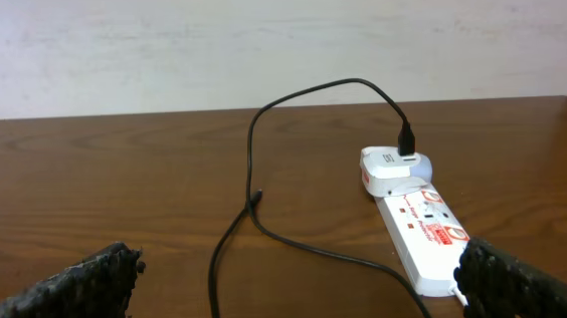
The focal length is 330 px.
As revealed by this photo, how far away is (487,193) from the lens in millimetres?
384

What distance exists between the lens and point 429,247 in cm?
28.4

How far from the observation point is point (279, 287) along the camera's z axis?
0.290 meters

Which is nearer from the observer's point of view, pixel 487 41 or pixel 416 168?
pixel 416 168

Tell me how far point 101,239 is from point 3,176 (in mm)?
236

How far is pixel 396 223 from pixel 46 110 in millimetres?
652

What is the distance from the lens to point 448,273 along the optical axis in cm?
26.2

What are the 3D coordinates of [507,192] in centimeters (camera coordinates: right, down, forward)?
(26.9, 4.0, 38.4)

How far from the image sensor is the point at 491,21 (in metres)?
0.552

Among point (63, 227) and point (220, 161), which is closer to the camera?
point (63, 227)

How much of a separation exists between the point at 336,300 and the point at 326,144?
10.43 inches

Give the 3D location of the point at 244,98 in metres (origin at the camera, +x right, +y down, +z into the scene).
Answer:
(-0.072, -0.114, 0.616)

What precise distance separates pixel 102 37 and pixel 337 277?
1.768 feet

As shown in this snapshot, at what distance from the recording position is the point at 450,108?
1.944ft

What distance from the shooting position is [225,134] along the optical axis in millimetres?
542

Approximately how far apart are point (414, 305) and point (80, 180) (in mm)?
433

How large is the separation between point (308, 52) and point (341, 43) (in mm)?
60

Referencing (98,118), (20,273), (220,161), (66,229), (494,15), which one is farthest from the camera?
(98,118)

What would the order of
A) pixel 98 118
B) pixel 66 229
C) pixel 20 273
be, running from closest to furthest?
pixel 20 273
pixel 66 229
pixel 98 118

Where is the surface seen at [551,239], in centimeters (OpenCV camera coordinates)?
(26.9, 8.1, 31.9)

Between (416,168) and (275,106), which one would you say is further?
(275,106)

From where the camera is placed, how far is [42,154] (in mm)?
507

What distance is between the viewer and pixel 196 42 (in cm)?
56.1
